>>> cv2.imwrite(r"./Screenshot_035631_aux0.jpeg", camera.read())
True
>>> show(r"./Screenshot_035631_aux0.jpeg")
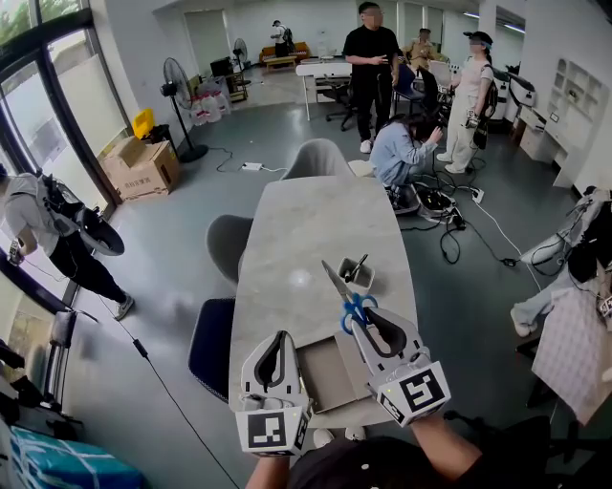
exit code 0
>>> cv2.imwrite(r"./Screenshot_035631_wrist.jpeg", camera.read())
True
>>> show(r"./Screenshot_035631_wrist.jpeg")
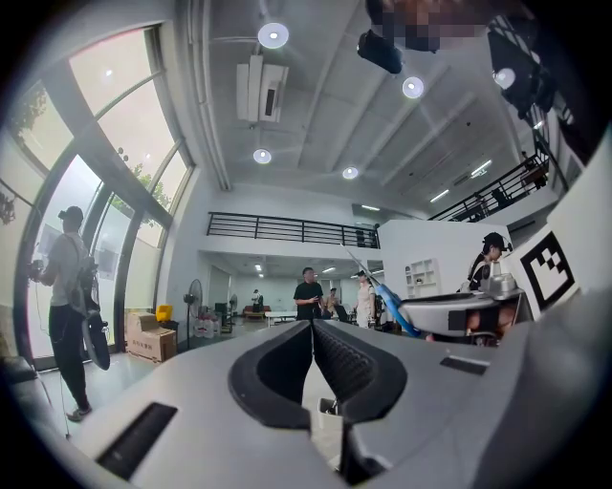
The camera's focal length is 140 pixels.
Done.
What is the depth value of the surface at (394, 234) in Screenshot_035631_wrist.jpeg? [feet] It's 14.6 ft away.
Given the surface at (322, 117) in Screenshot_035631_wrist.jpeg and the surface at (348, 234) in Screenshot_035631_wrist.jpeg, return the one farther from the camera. The farther one is the surface at (348, 234) in Screenshot_035631_wrist.jpeg.
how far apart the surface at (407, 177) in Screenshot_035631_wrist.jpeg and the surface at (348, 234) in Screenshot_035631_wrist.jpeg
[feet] ~12.9 ft
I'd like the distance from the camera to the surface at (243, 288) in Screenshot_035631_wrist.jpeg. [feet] Roughly 19.8 ft from the viewpoint.
